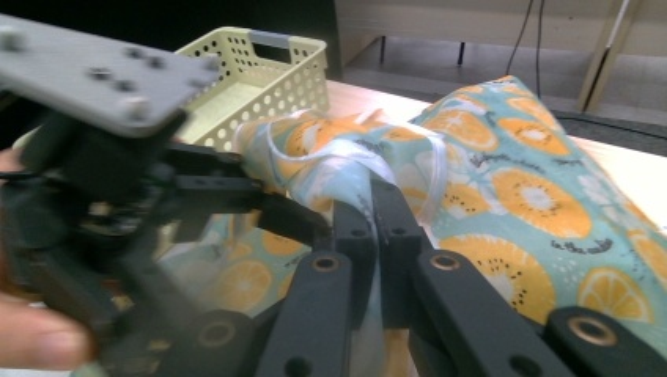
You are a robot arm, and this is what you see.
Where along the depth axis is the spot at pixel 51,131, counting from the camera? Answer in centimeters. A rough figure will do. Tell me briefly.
Estimated at 10 cm.
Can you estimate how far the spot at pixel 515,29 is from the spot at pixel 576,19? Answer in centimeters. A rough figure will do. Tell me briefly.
They're about 18 cm apart.
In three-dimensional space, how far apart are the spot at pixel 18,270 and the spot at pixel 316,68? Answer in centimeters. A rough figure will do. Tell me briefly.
Approximately 33 cm.
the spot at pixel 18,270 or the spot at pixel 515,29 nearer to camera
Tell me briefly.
The spot at pixel 18,270, by the look of it.
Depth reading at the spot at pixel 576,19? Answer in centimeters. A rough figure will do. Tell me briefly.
Its depth is about 112 cm.
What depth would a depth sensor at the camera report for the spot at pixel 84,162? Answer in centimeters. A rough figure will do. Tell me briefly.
The depth is 11 cm.
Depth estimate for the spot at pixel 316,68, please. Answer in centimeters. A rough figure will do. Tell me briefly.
38 cm.
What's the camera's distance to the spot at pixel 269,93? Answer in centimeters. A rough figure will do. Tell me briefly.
I'd say 34 cm.
